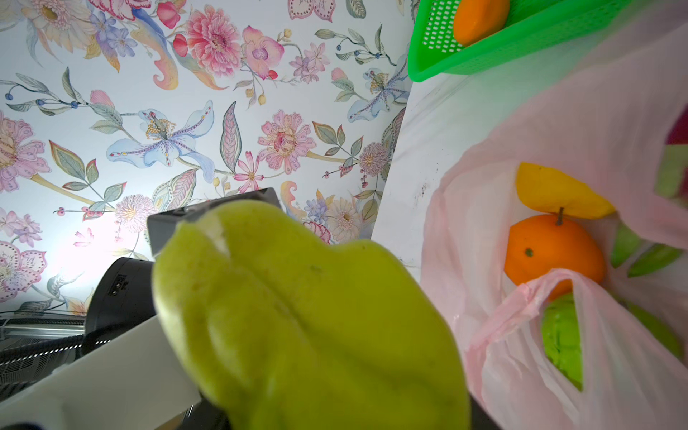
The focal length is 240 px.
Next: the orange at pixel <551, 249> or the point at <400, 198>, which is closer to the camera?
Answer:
Going with the orange at pixel <551, 249>.
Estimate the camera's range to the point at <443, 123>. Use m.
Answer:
Roughly 0.456m from the viewpoint.
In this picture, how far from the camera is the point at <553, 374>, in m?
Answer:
Around 0.186m.
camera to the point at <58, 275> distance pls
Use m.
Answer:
It's 0.615m away.
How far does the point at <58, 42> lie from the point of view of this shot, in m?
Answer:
It's about 0.500m away.
